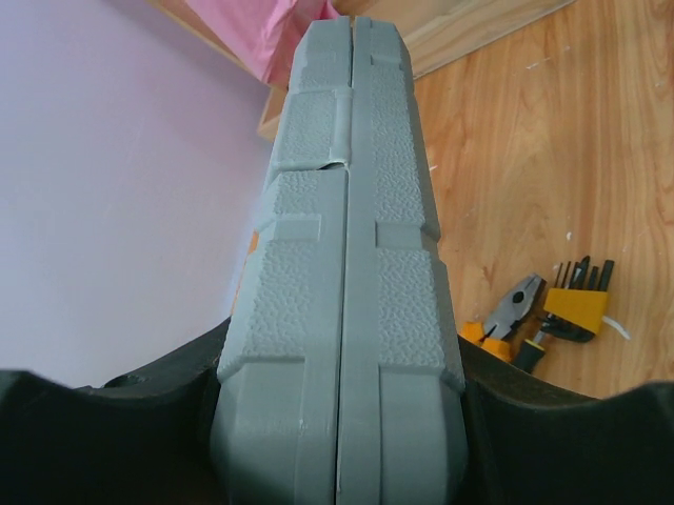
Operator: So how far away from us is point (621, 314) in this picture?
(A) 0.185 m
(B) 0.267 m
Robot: B
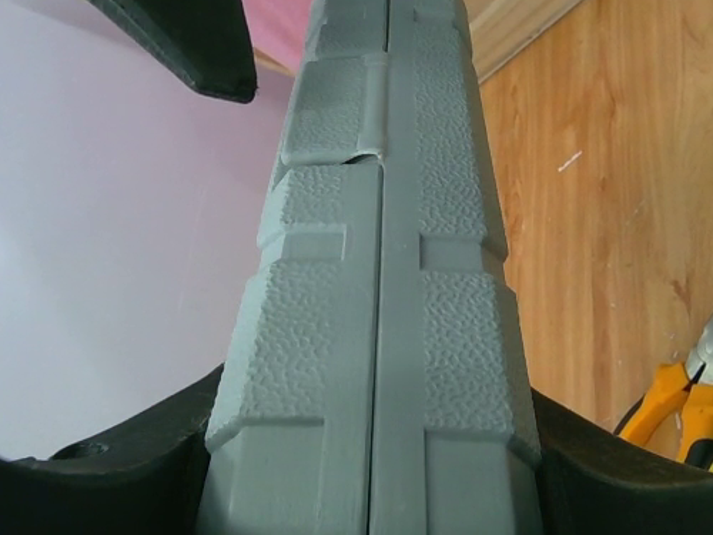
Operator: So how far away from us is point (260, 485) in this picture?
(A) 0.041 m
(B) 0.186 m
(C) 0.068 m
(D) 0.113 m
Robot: C
